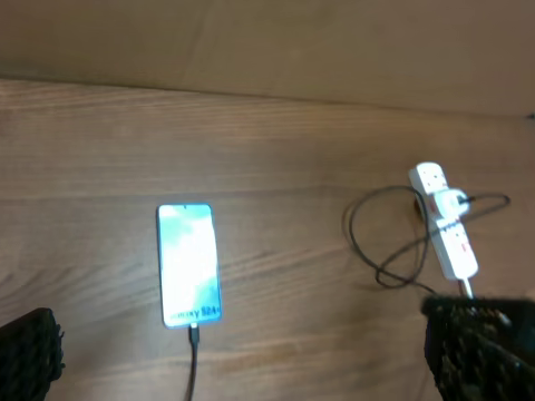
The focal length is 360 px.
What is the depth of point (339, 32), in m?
0.475
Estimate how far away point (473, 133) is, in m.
0.764
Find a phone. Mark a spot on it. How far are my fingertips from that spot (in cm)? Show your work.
Where the fingertips would meet: at (232, 329), depth ≈ 9.5 cm
Phone: at (186, 232), depth ≈ 49.0 cm
Ahead = object depth - fingertip depth = 49.0 - 9.5 = 39.5 cm
Right of the fingertips ≈ -6.6 cm
Down from the fingertips ≈ 0.8 cm
Distance = sqrt(ahead^2 + right^2 + down^2) = sqrt(39.5^2 + (-6.6)^2 + 0.8^2) = 40.1 cm
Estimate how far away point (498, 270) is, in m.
0.677
